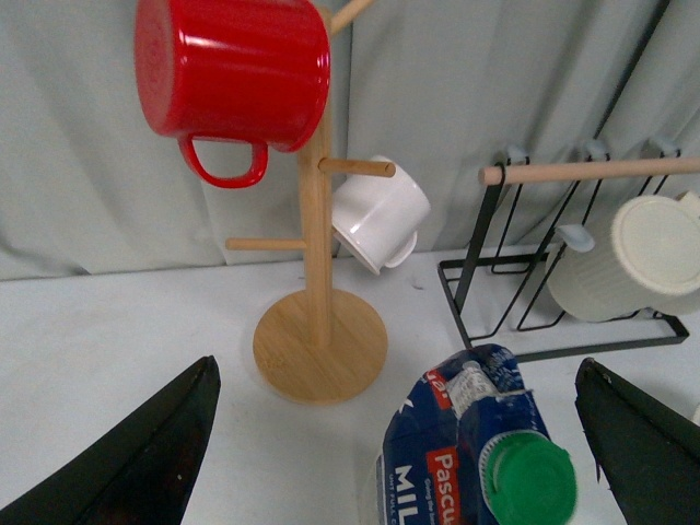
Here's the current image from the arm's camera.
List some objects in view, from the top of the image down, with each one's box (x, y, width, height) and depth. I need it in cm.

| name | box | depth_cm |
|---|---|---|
| red mug | [135, 0, 195, 188] | 18.3 |
| wooden mug tree | [226, 0, 169, 405] | 39.5 |
| black dish rack | [439, 160, 250, 202] | 41.6 |
| white mug | [332, 165, 99, 110] | 31.4 |
| white mug | [547, 194, 153, 128] | 29.6 |
| blue milk carton | [361, 345, 215, 180] | 16.9 |

